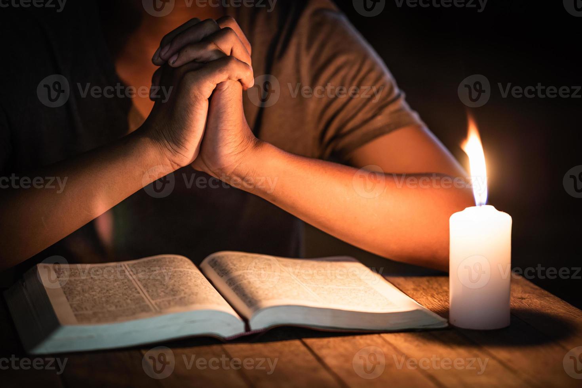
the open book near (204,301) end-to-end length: 342 millimeters
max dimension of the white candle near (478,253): 168 millimeters
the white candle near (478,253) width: 49 millimeters
